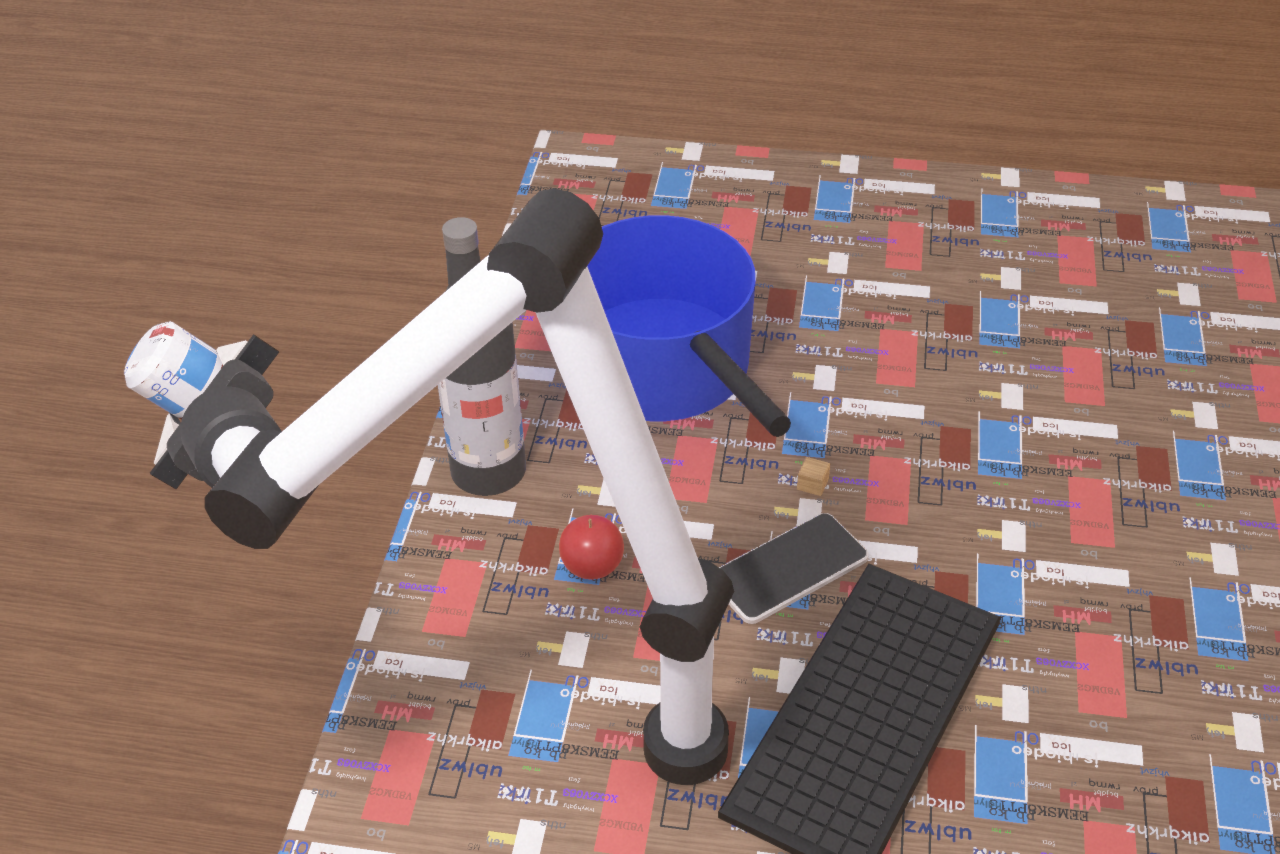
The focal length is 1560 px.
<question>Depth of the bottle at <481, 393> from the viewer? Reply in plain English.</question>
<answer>1.44 m, roughly.</answer>
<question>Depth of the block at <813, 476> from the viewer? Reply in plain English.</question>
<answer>1.51 m, roughly.</answer>
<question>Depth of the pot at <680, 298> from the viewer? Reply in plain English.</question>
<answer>1.73 m, roughly.</answer>
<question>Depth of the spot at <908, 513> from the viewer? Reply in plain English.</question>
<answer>1.51 m, roughly.</answer>
